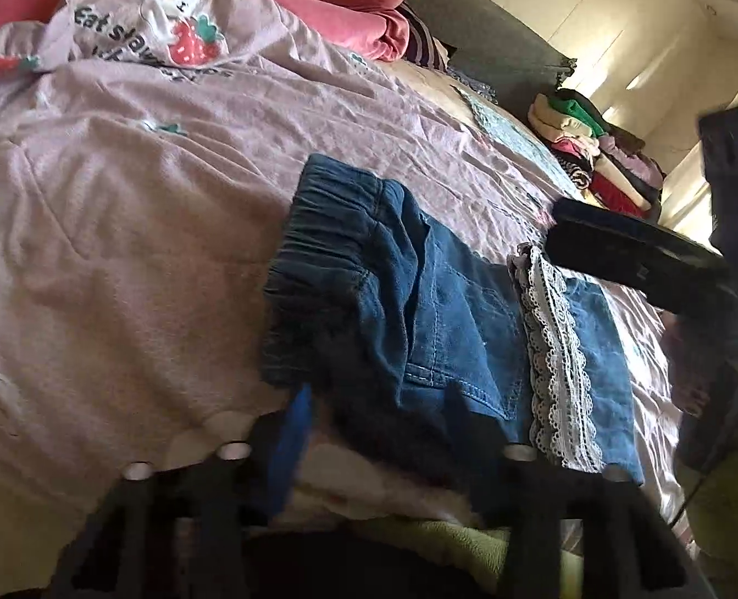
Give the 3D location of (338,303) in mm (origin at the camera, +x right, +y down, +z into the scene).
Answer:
(-11, 1, 121)

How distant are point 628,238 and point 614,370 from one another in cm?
23.3

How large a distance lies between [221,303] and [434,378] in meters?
0.100

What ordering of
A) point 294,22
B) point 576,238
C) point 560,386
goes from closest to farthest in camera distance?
point 576,238 → point 560,386 → point 294,22

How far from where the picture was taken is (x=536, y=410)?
19.4 cm

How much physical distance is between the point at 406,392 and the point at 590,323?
0.831ft

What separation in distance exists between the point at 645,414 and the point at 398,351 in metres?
0.378

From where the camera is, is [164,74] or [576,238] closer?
[576,238]

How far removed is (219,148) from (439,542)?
27.4 centimetres

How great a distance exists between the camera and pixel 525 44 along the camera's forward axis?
1448mm

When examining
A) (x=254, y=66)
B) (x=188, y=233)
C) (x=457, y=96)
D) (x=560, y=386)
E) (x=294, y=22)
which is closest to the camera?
(x=188, y=233)

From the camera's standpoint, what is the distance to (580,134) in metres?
1.435

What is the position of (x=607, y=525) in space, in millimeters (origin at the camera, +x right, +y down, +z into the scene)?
(51, 49, 47)

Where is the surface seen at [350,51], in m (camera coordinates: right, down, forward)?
(-0.038, -0.454, 0.496)

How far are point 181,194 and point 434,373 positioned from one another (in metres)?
0.158

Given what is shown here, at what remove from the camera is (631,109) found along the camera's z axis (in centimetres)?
170.0

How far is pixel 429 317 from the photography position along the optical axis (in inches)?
6.04

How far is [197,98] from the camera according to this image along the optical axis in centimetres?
23.6

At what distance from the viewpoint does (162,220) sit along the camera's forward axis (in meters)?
0.145

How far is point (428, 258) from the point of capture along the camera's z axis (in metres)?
0.173

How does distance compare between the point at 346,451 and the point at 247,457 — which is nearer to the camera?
the point at 247,457

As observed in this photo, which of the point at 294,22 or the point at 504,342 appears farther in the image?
the point at 294,22

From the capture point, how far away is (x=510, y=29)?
1400mm
